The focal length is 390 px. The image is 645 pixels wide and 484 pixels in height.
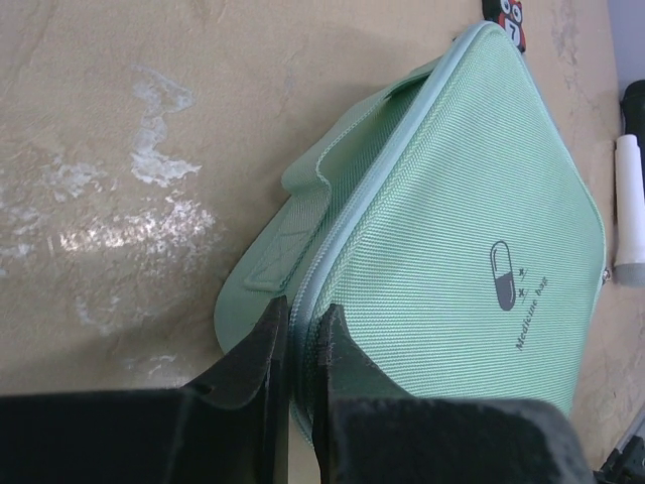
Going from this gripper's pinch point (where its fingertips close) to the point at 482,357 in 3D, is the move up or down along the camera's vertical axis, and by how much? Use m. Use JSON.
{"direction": "down", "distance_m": 0.031}

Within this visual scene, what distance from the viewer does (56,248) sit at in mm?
167

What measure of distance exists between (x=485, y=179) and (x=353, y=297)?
101 millimetres

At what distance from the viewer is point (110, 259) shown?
17.9cm

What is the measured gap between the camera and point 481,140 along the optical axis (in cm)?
19.6

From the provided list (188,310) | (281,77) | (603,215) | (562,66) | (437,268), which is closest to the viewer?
(437,268)

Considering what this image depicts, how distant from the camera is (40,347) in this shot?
16.1 centimetres

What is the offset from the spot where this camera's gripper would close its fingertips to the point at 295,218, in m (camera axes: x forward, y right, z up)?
(0.030, -0.007, 0.037)

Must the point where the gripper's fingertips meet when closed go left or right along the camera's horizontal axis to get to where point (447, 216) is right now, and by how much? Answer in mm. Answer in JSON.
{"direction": "right", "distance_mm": 62}

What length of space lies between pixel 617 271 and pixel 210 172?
1.973 feet

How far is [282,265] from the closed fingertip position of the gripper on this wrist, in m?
0.023

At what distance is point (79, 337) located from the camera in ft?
0.555

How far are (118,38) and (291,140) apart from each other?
0.337 feet

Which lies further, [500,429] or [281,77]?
[281,77]

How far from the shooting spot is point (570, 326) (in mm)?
253

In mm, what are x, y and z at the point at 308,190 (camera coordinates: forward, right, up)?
(184, -9, 26)

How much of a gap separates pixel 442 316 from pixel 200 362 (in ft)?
0.403

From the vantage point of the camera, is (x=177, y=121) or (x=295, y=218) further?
(x=177, y=121)

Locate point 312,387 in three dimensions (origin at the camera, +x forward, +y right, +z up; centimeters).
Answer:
(12.7, -0.5, -4.6)

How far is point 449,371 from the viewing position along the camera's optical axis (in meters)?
0.178

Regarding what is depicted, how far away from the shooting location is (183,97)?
20.4cm

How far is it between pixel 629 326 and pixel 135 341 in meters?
0.701

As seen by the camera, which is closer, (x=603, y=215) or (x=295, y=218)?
(x=295, y=218)

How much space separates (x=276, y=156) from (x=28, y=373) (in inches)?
6.28

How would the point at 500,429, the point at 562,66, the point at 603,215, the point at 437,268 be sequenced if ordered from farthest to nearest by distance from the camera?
the point at 603,215
the point at 562,66
the point at 437,268
the point at 500,429

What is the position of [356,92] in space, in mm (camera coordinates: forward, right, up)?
(280, 19, 109)

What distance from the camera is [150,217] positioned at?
19.1 cm
